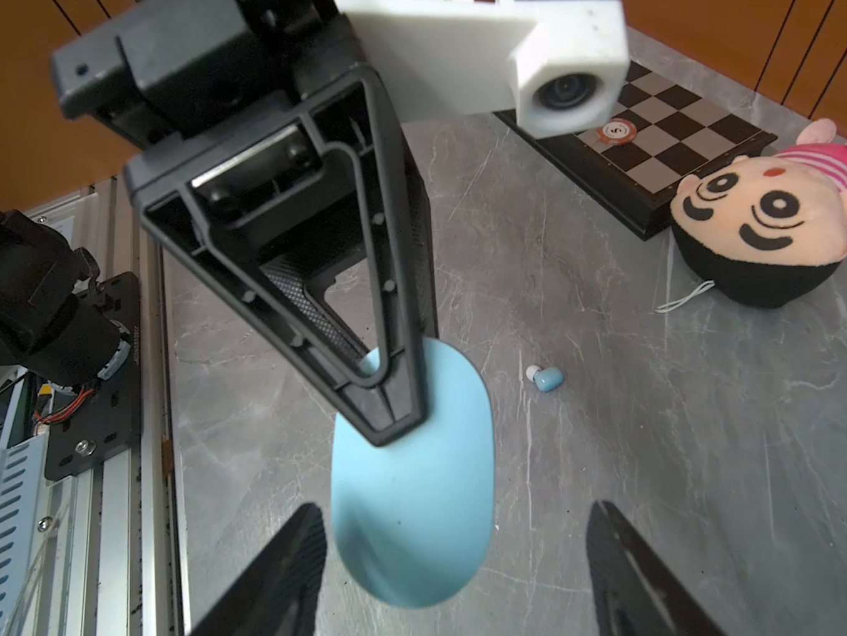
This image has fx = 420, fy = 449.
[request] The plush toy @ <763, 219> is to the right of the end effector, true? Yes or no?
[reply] Yes
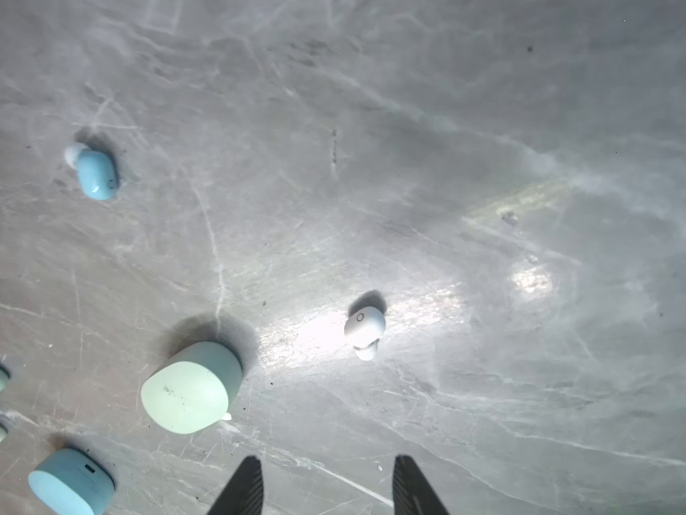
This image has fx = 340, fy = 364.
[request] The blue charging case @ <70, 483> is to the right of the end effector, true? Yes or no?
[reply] No
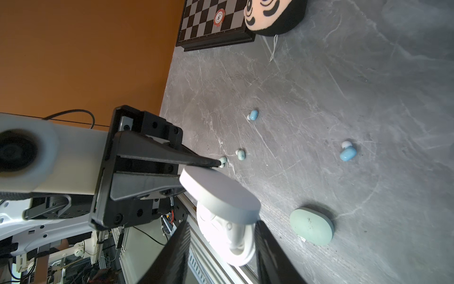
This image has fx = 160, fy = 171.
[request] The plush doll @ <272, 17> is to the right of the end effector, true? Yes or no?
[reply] Yes
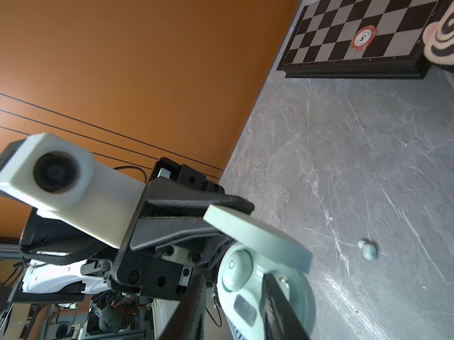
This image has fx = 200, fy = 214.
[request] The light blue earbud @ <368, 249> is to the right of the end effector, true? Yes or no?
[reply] Yes
